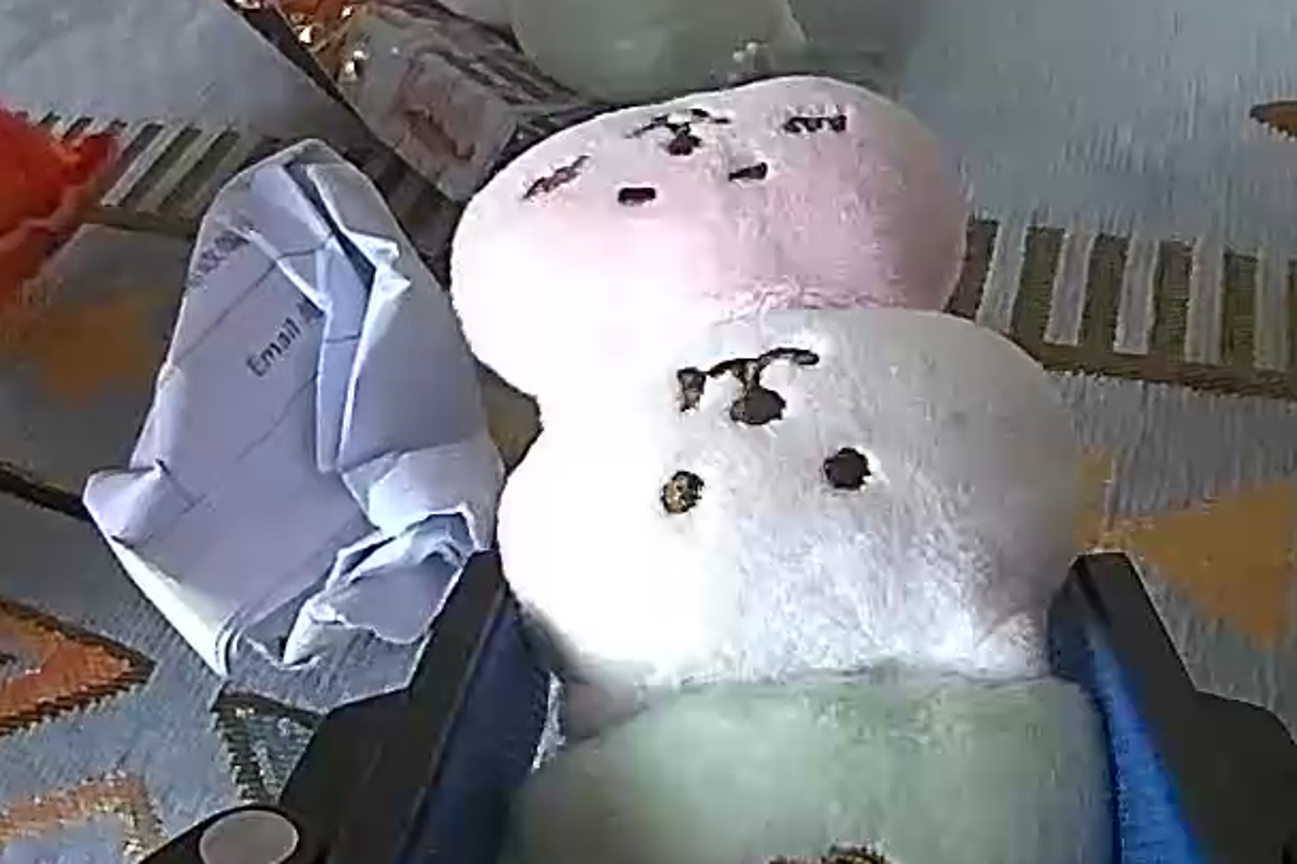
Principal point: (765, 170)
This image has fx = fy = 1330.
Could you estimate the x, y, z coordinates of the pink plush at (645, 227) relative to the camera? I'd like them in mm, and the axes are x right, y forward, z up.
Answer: (-13, 121, 2)
